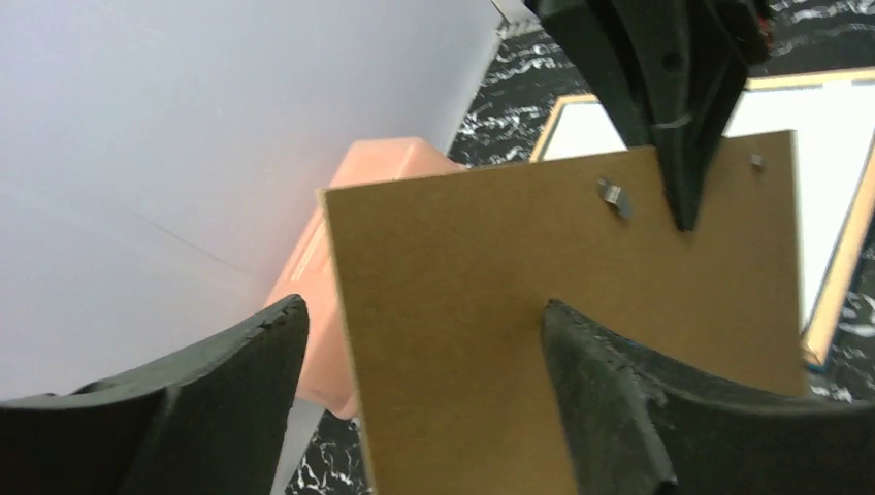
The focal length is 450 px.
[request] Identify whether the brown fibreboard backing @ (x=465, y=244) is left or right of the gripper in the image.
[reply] Right.
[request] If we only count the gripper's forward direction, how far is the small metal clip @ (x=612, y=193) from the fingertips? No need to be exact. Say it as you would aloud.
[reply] Five centimetres.
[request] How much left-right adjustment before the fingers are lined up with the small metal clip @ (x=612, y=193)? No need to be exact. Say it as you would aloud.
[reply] Right: eight centimetres.
